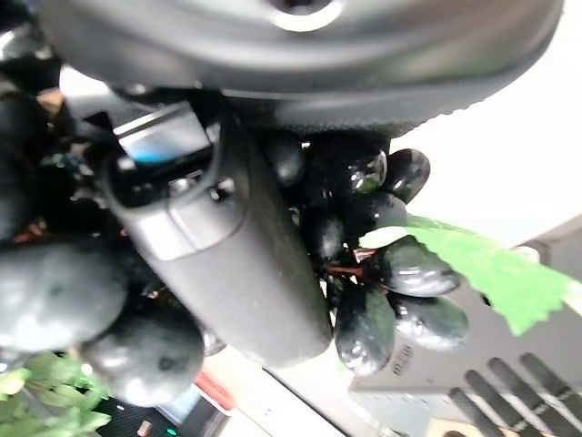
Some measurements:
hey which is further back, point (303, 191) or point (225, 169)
point (303, 191)
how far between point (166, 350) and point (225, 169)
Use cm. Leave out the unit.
5.0
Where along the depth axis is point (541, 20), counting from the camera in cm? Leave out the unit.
4.6
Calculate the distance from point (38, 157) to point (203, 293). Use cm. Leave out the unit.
5.0
